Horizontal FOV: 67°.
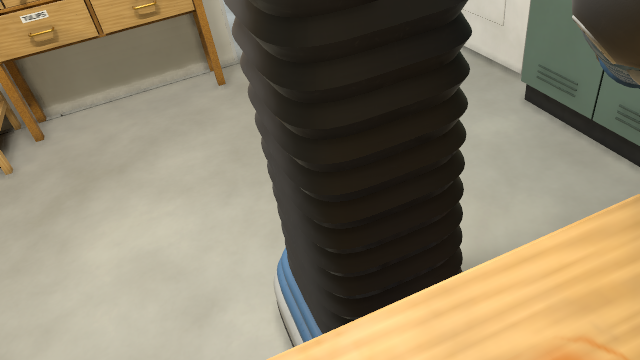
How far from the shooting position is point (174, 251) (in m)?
1.696

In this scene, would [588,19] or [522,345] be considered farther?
[522,345]

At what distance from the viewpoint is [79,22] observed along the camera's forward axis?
7.342 ft

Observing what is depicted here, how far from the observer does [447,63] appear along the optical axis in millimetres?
704

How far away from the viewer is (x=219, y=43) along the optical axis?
2.804 metres

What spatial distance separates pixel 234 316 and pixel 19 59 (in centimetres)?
191.3

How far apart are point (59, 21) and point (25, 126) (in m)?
0.715

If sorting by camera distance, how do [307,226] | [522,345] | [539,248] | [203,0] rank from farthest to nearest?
[203,0] > [307,226] > [539,248] > [522,345]

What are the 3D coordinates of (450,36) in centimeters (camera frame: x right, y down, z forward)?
(17.9, -19.7, 66.8)

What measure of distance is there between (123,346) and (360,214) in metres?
0.996

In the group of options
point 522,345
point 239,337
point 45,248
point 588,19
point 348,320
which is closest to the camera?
point 588,19

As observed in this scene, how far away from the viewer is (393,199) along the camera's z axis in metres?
0.791

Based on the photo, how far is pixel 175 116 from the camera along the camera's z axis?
8.084 ft

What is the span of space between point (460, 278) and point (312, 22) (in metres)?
0.381

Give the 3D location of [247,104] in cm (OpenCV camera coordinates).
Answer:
(-36.6, -38.1, 245.7)

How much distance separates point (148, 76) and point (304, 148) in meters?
2.307

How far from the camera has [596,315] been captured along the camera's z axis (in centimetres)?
29.5

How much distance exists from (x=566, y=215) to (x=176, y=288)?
1279 millimetres

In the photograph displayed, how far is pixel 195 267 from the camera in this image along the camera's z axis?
5.322 ft

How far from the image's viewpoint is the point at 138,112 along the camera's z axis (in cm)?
255.5

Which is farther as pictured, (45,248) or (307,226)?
(45,248)

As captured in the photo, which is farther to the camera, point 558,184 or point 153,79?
point 153,79

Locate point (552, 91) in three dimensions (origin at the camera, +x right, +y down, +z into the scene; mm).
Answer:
(915, -348, 1915)
